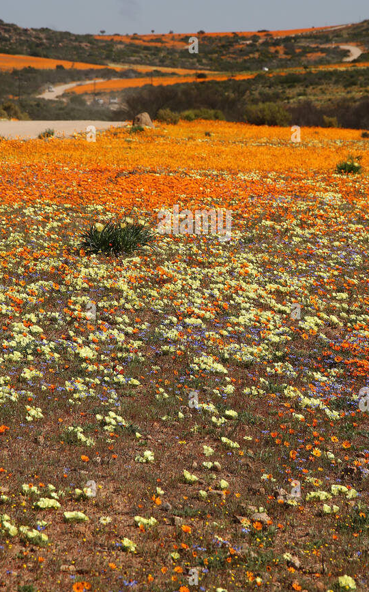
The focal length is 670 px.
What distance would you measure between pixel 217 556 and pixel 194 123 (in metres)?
43.8

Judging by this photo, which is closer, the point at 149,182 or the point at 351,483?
the point at 351,483

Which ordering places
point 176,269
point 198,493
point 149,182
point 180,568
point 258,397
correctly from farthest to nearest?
point 149,182 > point 176,269 > point 258,397 > point 198,493 > point 180,568

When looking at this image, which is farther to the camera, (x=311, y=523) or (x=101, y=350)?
(x=101, y=350)

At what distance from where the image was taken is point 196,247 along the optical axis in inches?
697

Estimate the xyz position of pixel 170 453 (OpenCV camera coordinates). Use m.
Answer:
(-0.18, 2.12, 9.21)

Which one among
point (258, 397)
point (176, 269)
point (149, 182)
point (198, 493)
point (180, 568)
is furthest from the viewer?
point (149, 182)

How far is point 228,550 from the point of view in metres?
7.33

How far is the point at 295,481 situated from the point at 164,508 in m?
1.82

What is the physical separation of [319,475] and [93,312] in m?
5.81

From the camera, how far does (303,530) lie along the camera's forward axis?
7.87 metres

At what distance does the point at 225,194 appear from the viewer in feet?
75.0

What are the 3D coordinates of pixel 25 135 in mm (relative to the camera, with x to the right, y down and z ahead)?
(-8672, -8772, 36129)

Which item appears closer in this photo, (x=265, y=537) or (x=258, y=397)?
(x=265, y=537)

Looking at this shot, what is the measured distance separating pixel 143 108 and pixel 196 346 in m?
43.0

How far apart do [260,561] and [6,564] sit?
2.58 meters

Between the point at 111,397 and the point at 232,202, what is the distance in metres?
12.9

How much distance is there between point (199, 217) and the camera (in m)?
20.2

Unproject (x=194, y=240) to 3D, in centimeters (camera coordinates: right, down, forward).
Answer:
(28, -153, 1825)

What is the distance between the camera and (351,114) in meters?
51.6

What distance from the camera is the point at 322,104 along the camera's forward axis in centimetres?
5921

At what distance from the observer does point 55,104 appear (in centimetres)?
6842

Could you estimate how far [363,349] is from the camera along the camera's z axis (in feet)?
42.0
